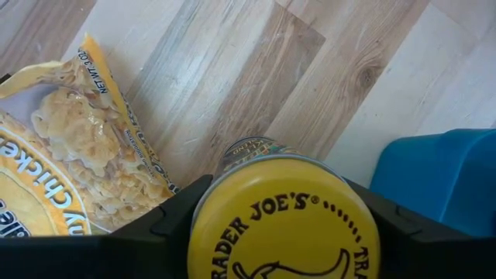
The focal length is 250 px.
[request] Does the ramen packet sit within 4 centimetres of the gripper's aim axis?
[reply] no
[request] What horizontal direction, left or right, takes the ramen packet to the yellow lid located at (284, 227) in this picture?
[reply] right
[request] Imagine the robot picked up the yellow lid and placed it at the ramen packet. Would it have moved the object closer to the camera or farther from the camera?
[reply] farther
